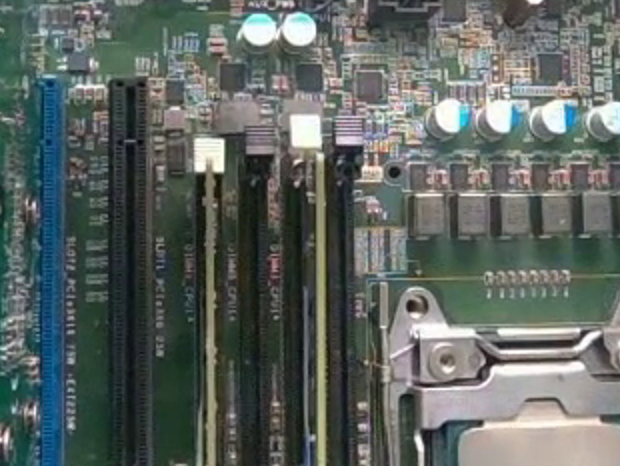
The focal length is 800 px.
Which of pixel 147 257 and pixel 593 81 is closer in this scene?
pixel 147 257

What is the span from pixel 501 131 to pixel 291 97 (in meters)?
0.05

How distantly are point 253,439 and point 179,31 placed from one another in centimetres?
9.8

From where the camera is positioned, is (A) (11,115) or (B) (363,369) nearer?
(A) (11,115)

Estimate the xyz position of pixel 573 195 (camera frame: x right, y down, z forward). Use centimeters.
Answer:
(6.4, -0.9, 19.6)

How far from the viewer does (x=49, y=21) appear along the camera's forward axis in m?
0.18

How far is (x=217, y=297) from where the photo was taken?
0.18 meters

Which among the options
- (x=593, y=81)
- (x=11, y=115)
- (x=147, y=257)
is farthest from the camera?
(x=593, y=81)

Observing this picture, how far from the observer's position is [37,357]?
0.16m

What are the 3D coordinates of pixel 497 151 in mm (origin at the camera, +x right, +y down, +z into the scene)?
(46, -20, 197)

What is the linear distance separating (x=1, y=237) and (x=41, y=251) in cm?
3.3

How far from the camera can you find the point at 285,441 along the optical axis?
186 millimetres

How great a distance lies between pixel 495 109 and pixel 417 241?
0.119ft

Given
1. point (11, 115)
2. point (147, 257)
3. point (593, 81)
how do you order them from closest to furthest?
point (11, 115) < point (147, 257) < point (593, 81)

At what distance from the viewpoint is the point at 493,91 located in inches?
7.79

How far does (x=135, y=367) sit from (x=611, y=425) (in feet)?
0.37

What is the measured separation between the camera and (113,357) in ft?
0.59

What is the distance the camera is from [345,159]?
17.9cm

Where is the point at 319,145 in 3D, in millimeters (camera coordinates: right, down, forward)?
(2, -19, 171)

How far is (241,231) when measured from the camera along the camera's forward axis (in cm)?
18.5

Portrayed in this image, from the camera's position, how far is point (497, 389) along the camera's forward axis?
7.44 inches

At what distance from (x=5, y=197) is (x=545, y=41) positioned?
136 millimetres
